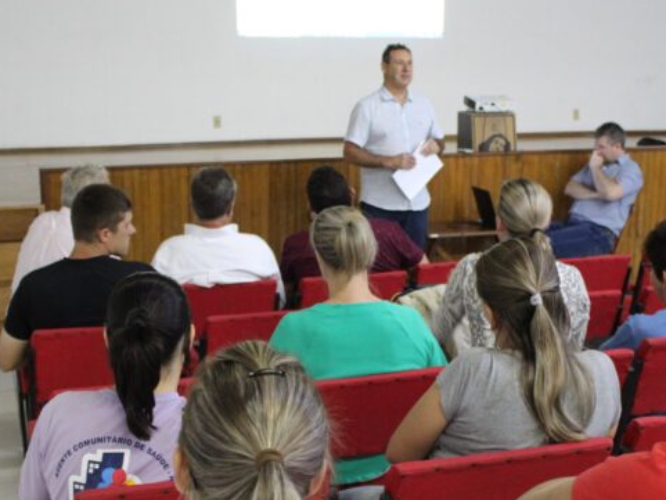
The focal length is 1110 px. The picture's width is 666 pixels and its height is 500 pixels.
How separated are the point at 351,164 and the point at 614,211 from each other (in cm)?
155

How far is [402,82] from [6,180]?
9.46 feet

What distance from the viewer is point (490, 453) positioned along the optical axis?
2134mm

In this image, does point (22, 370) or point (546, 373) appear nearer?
point (546, 373)

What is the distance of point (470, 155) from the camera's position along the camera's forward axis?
6549 mm

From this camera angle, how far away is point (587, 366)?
7.91ft

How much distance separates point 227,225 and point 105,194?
0.73m

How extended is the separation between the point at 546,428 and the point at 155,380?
820mm

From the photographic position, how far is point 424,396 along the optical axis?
238cm

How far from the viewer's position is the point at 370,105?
5.86m

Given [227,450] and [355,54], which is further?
[355,54]

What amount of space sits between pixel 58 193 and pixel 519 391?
14.0 feet

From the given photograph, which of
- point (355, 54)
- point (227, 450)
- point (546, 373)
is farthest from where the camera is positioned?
point (355, 54)

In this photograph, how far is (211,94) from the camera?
9472mm

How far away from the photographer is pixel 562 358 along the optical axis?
231 cm

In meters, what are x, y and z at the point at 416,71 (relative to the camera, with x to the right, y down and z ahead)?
(0.74, -1.60, 9.88)

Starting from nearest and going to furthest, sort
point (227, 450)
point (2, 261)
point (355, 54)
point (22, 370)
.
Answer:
point (227, 450), point (22, 370), point (2, 261), point (355, 54)

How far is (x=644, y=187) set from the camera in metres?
6.79

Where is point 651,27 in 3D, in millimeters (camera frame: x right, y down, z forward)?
(3029, -2122, 10403)

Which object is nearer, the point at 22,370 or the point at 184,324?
the point at 184,324

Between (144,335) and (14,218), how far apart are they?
395cm

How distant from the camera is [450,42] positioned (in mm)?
9938

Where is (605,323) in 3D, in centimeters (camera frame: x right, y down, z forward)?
(101, 27, 404)
